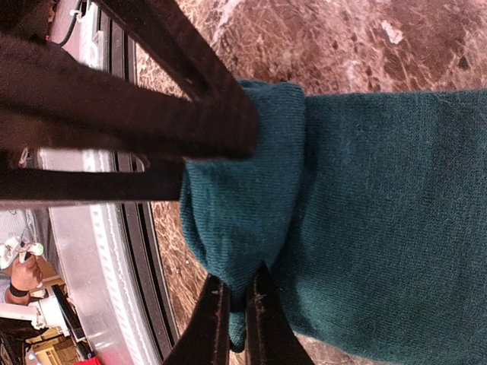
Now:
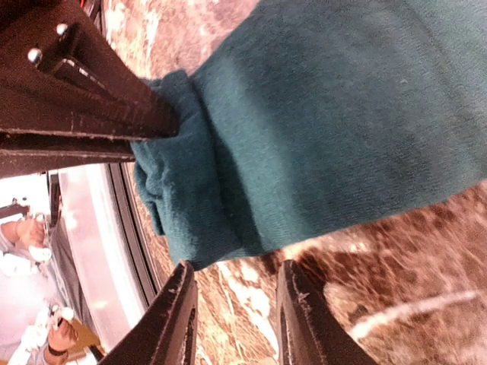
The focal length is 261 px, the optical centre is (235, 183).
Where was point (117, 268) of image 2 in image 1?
[110, 263]
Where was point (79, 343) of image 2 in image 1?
[43, 283]
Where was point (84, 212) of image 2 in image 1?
hidden
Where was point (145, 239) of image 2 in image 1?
[163, 267]
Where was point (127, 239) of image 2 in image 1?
[130, 244]
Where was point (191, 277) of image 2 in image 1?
on the gripper
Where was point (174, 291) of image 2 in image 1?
on the gripper
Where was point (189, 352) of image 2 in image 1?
on the gripper
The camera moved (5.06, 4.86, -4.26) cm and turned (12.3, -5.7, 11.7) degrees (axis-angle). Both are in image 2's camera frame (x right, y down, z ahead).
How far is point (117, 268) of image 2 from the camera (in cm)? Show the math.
Same point in image 1: (110, 263)
Lens distortion: too large to triangulate
Depth by eye ≈ 24.1 cm
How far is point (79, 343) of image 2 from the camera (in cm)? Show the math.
Same point in image 1: (43, 283)
Lens distortion: too large to triangulate
Depth by eye ≈ 70.4 cm
